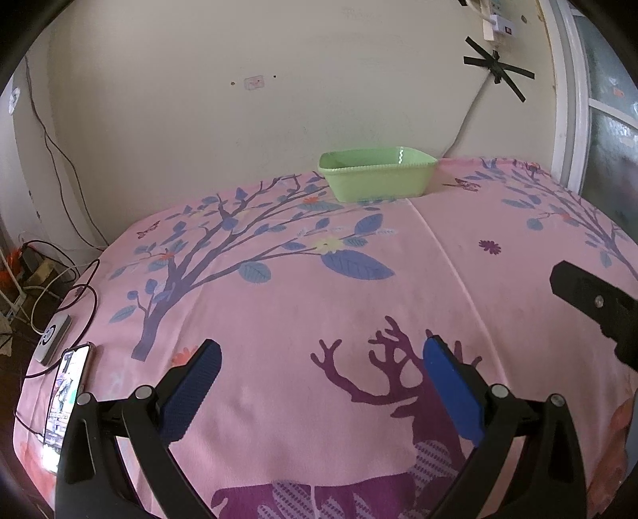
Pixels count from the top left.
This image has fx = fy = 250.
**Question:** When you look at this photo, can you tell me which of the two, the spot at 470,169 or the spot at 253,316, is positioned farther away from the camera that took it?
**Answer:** spot at 470,169

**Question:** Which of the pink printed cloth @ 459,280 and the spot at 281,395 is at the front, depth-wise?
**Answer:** spot at 281,395

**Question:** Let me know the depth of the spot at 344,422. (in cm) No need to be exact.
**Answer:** 12

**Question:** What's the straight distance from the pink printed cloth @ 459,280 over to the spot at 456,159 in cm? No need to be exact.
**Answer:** 39

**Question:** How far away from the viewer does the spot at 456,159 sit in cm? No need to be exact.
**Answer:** 43

